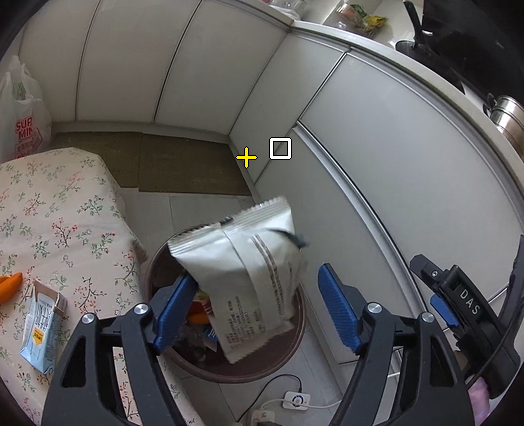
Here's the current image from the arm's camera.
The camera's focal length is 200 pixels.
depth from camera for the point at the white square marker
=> Approx. 68.3 cm.
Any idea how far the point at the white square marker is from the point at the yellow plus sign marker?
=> Approx. 22.6 cm.
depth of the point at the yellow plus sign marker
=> Approx. 86.6 cm.
